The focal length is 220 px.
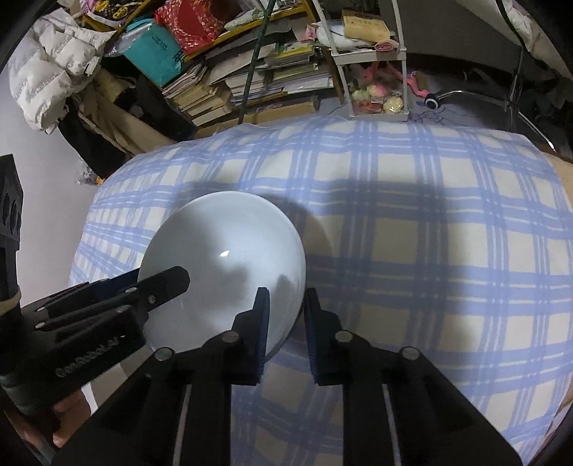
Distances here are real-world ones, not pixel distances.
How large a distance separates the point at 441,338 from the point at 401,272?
48 mm

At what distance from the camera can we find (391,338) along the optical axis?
0.105 meters

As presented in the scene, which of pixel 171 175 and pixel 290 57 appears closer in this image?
pixel 171 175

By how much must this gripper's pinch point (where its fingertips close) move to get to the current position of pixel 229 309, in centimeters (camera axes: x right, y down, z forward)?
(-4.2, 1.5, 2.0)

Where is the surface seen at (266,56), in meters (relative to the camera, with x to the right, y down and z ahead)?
(-0.068, -0.632, 0.576)

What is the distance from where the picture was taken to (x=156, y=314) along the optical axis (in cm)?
12.1

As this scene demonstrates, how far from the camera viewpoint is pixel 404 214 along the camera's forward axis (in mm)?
128

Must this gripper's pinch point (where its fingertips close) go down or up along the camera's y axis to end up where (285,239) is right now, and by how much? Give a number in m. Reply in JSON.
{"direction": "up", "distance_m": 0.035}

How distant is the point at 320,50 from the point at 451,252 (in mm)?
797

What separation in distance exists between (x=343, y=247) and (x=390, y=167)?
7.1 cm

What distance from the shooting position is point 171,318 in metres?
0.130

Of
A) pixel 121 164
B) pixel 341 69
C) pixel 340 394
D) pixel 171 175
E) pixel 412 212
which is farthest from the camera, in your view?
pixel 121 164

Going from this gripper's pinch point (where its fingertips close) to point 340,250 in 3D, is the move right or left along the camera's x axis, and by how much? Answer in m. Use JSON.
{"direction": "right", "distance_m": 0.034}

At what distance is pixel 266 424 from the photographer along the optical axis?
0.111 meters

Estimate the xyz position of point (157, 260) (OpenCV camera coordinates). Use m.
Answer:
(-0.090, 0.016, 0.134)

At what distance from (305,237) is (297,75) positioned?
783 mm

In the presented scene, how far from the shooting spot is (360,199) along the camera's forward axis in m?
0.144

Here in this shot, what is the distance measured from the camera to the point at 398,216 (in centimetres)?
12.9

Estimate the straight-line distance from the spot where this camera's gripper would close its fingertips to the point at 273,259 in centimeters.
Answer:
2.7

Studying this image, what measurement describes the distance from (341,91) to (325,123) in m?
0.665

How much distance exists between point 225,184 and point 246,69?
0.719m

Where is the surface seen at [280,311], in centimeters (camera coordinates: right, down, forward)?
(-0.3, 4.7, 13.4)

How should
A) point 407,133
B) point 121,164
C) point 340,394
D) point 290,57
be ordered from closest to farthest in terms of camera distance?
point 340,394
point 407,133
point 290,57
point 121,164

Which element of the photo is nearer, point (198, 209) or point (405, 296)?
point (405, 296)

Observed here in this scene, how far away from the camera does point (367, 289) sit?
4.81 inches

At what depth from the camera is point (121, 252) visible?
0.240 meters

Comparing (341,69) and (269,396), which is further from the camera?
(341,69)
